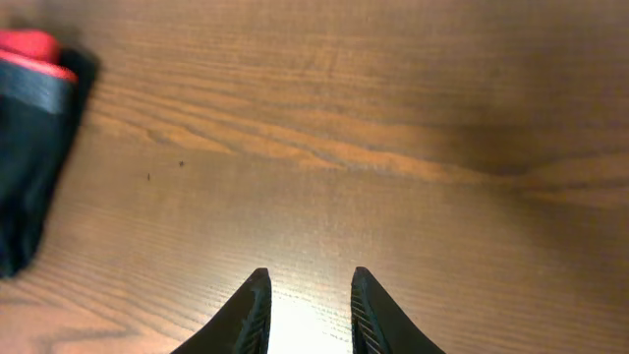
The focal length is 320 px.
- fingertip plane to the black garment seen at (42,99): 26 centimetres
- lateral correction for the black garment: left
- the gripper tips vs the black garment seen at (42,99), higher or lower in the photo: lower
